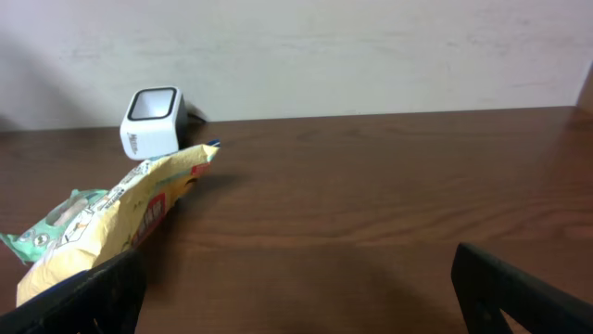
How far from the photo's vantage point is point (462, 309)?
91 millimetres

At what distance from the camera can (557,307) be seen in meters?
0.06

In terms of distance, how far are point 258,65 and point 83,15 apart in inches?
12.39

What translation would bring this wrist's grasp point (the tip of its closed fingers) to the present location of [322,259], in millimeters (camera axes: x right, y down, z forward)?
(30, 60, 209)

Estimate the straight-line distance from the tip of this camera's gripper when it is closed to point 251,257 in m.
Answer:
0.23

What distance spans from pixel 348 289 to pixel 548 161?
377mm

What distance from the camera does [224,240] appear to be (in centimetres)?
33.3

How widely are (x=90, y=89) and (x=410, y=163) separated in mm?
613

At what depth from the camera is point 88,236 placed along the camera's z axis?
223 millimetres

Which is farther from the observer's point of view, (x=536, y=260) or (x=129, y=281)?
(x=536, y=260)

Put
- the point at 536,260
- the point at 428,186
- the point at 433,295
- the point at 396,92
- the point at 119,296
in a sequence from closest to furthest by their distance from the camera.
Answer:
the point at 119,296, the point at 433,295, the point at 536,260, the point at 428,186, the point at 396,92

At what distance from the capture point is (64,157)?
52.6 cm

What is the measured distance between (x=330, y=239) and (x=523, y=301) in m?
0.27

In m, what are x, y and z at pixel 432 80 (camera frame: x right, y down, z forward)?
(0.269, -0.166, 0.581)

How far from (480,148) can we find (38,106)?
2.738ft

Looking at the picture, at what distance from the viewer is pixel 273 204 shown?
384mm

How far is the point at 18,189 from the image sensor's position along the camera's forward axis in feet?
1.46

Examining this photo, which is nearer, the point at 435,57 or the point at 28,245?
the point at 28,245

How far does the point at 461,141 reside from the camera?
498 millimetres

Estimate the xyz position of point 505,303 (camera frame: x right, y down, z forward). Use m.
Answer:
(0.051, 0.033, 0.072)

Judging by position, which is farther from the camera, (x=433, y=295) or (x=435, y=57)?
(x=435, y=57)

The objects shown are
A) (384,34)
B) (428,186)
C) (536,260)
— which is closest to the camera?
(536,260)

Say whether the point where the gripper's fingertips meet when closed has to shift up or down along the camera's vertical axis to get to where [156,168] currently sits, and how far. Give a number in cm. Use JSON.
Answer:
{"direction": "up", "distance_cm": 3.2}

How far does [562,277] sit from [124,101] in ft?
2.33

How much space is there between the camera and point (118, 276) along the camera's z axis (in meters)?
0.08

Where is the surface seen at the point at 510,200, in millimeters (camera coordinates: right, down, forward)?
(264, 43, 364)

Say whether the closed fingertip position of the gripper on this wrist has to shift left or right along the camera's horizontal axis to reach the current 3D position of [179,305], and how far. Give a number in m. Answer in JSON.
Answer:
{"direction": "left", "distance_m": 0.102}
